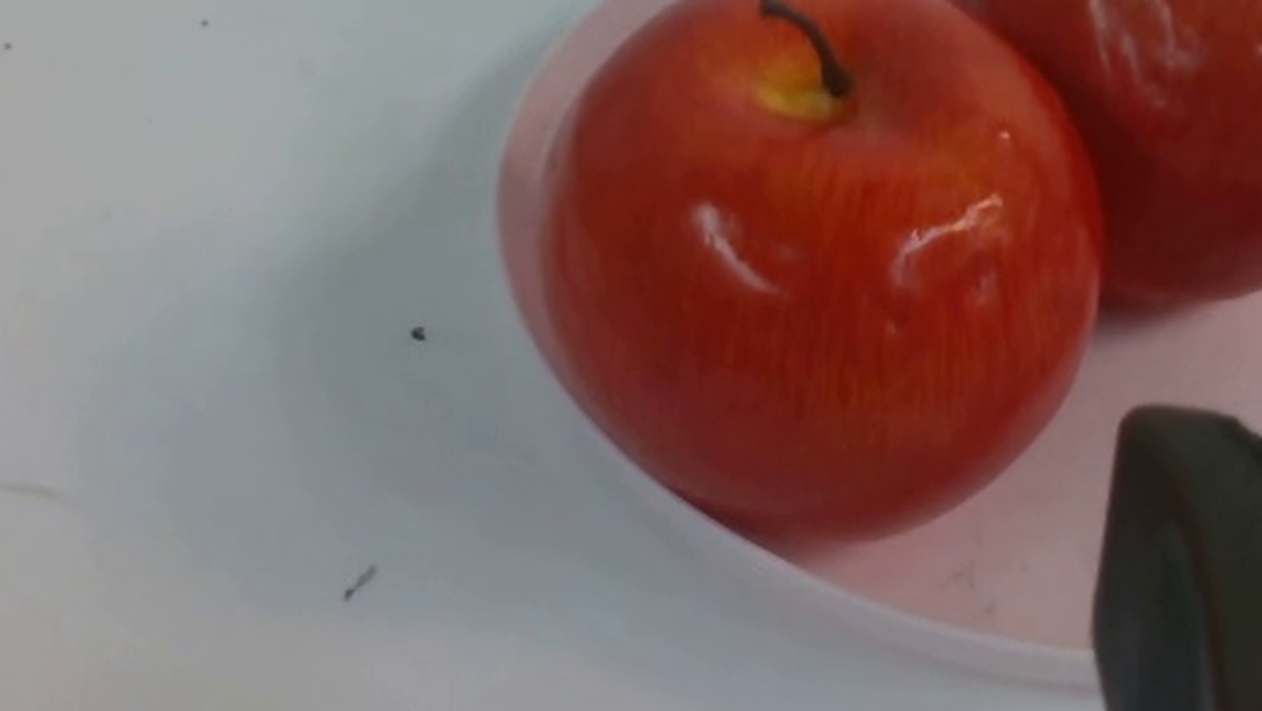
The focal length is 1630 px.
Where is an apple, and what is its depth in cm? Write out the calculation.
Position in the image: (825, 228)
Endpoints: (544, 256), (1101, 256)
Size in pixels = 1101 - 544 = 557 px
Real size ≈ 7.5 cm
Distance = focal length · real size / size in pixels = 1630 · 7.5 / 557 = 21.9 cm
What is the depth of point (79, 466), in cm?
26.6
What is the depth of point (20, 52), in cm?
34.7
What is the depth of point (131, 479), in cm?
26.3
